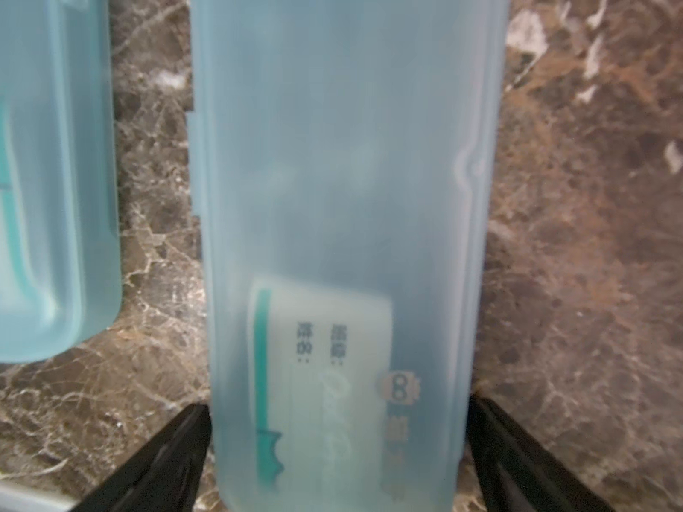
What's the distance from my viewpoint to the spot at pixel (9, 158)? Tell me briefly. Roughly 3.0 in from the viewpoint.
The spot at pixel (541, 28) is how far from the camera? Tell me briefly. Close to 3.2 in.
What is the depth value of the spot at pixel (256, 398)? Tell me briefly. Looks like 3.5 in.
